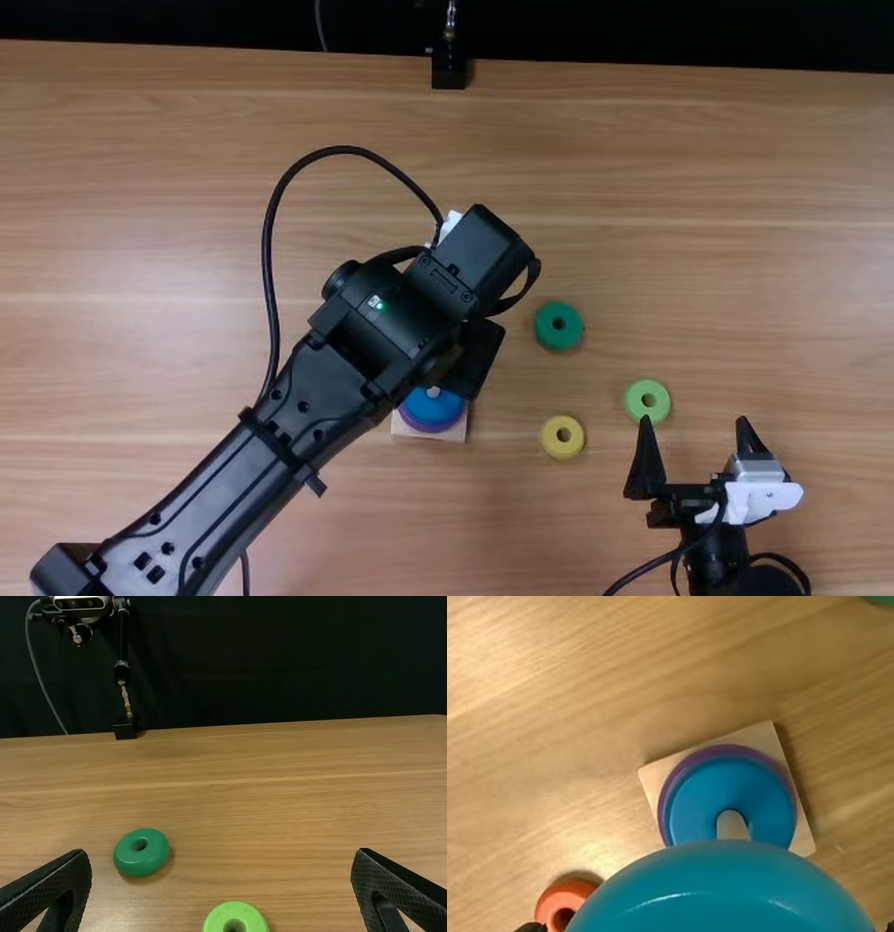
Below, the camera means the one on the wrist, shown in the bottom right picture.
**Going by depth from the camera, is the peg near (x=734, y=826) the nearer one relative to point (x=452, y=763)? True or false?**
True.

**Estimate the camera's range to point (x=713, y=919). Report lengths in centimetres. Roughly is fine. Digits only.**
8

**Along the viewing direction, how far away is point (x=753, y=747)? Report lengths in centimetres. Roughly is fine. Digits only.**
28

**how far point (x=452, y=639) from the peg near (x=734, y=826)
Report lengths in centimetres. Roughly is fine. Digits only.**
21

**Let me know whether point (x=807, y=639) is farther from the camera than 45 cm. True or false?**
False.

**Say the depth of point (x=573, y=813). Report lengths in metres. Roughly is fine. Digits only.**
0.31

